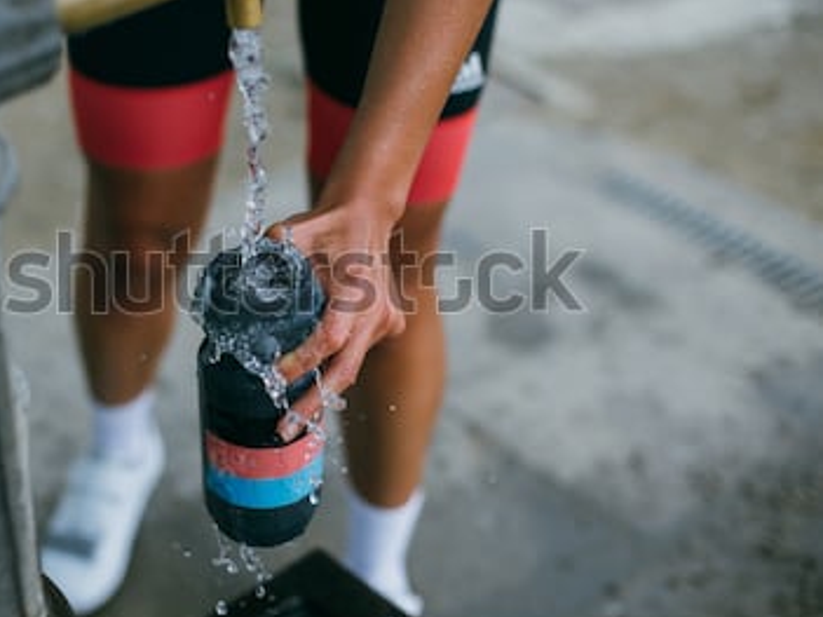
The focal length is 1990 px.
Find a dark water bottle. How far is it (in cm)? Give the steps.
Position in the image: (245, 402)
Endpoints: (256, 245), (259, 545)
Apparent span = sqrt((259 - 256)^2 + (545 - 245)^2) = 300 px
True span ≈ 18.4 cm
Depth = focal length * true span / apparent span = 1990 * 18.4 / 300 = 122.1 cm
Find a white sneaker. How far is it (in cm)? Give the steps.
Position in the image: (99, 524)
Endpoints: (69, 601), (155, 432)
Apparent span = sqrt((155 - 69)^2 + (601 - 432)^2) = 190 px
True span ≈ 16.6 cm
Depth = focal length * true span / apparent span = 1990 * 16.6 / 190 = 173.9 cm
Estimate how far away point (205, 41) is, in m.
1.525
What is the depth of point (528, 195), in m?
2.236
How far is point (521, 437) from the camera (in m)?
1.906
